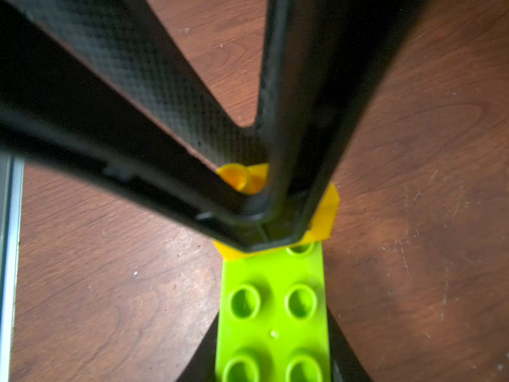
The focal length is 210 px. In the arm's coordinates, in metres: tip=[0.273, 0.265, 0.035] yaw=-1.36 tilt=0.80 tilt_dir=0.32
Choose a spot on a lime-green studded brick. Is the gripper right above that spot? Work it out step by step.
Lime-green studded brick: pixel (272, 338)
Where the gripper would land: (277, 309)
Error right in the image: about 0.002 m
Error up in the image: about -0.002 m
Image right, in the arm's axes = (cos(yaw), sin(yaw)) = (cos(-1.36), sin(-1.36)) = (0.209, -0.978)
Image up, in the arm's axes = (-sin(yaw), cos(yaw)) = (0.978, 0.209)
Move = error right * image right + error up * image up = 0.002 * (0.209, -0.978) + (-0.002) * (0.978, 0.209) = (-0.002, -0.002) m
New position = tip + move = (0.273, 0.265) + (-0.002, -0.002) = (0.271, 0.263) m
Distance to move = sqrt((-0.002)^2 + (-0.002)^2) = 0.003 m
Lined up (within 0.02 m)? 0.003 < 0.02, so yes
